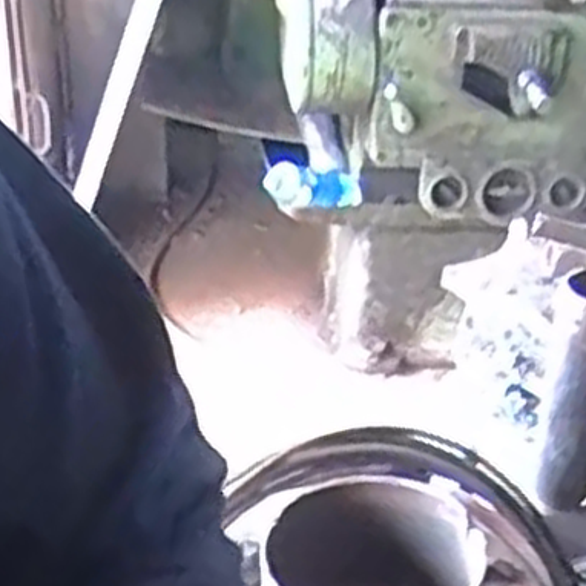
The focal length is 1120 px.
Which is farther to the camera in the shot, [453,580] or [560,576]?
[560,576]

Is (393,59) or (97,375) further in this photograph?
(393,59)

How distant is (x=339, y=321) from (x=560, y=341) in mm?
1790

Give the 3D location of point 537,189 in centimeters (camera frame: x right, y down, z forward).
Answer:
(43.9, -18.4, 201.2)

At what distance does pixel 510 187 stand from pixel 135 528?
184.3 cm

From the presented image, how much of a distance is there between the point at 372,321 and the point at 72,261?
2114mm

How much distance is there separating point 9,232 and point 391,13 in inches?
69.87

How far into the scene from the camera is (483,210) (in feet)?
7.156

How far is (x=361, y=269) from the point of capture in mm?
2379

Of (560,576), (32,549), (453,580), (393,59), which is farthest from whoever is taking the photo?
(393,59)

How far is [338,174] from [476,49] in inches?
17.98

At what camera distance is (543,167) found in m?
1.976

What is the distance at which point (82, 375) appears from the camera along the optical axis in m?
0.296

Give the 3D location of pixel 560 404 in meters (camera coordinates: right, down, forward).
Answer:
(0.169, 0.070, 0.699)

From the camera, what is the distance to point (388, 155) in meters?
2.121

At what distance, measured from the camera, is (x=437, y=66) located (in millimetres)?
1922

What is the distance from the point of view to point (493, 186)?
2.102m

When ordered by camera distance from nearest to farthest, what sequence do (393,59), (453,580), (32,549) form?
(32,549), (453,580), (393,59)

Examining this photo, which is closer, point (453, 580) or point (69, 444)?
point (69, 444)

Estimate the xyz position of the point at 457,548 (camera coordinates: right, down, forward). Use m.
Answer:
(0.086, 0.133, 0.573)

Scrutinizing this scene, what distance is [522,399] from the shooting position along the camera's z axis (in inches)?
34.60

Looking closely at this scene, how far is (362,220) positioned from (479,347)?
1.392m

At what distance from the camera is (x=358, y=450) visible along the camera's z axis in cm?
65.6
